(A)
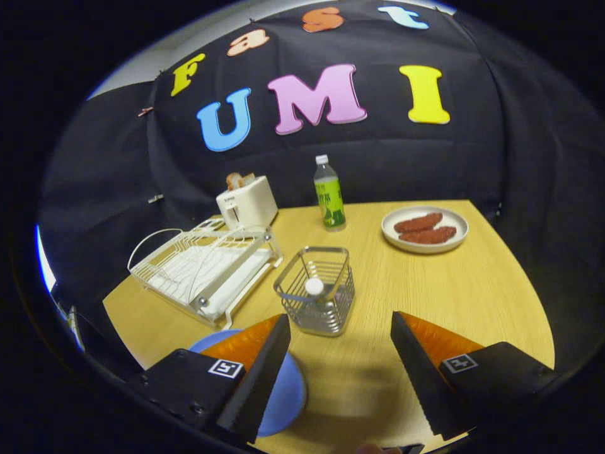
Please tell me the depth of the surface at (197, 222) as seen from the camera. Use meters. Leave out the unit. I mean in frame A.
1.126

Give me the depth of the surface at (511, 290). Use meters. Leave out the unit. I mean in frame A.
0.171

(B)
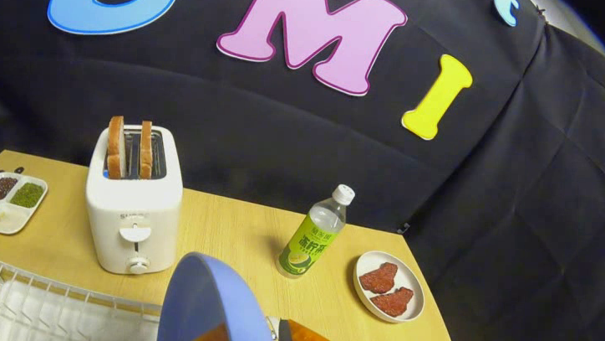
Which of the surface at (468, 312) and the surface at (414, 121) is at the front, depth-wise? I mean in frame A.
surface at (468, 312)

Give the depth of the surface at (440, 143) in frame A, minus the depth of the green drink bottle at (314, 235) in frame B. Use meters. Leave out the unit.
0.148

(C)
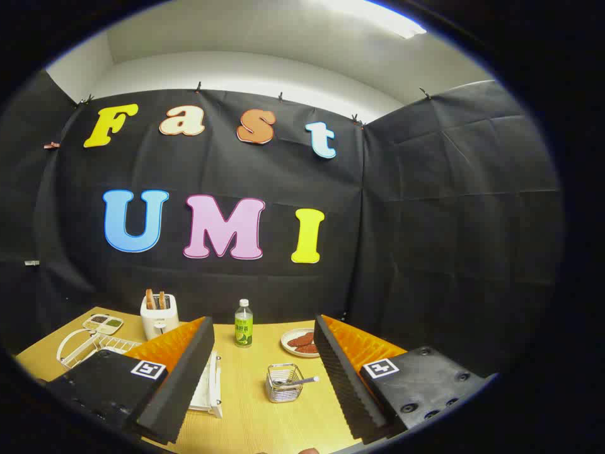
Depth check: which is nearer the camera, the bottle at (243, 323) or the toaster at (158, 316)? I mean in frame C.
toaster

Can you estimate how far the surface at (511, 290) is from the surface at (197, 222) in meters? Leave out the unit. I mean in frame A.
1.347

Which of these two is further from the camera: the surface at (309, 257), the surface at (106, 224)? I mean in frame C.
surface at (309, 257)

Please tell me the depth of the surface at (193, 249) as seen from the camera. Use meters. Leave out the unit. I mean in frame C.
0.768

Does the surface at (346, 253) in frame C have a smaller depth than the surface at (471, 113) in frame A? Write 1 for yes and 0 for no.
0

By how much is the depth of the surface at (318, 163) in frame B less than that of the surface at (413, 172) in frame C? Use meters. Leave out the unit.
0.239

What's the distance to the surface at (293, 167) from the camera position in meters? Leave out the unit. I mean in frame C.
1.001

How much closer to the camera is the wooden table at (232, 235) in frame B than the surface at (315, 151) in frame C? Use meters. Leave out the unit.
0.575

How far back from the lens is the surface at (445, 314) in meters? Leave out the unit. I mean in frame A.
0.199

